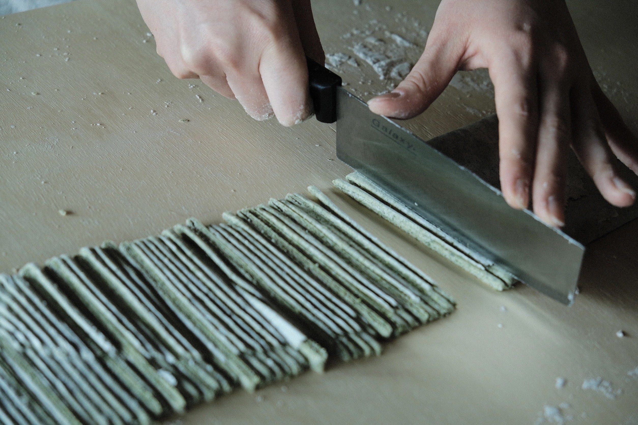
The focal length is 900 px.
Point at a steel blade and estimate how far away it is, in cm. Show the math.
Location: (457, 197)
Endpoints: (337, 115), (576, 282)
Size in pixels = √((576 − 337)² + (282 − 115)²) = 292 px
True size ≈ 16.5 cm
Distance = focal length × true size ÷ size in pixels = 900 × 16.5 ÷ 292 = 50.9 cm
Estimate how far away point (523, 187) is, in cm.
47.1
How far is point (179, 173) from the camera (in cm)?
56.3
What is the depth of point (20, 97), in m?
0.616
